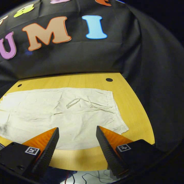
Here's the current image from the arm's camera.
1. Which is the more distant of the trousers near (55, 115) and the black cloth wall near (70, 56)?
The black cloth wall
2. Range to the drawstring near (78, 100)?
44.8 cm
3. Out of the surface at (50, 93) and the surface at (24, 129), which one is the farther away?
The surface at (50, 93)
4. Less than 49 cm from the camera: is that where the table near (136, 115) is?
Yes
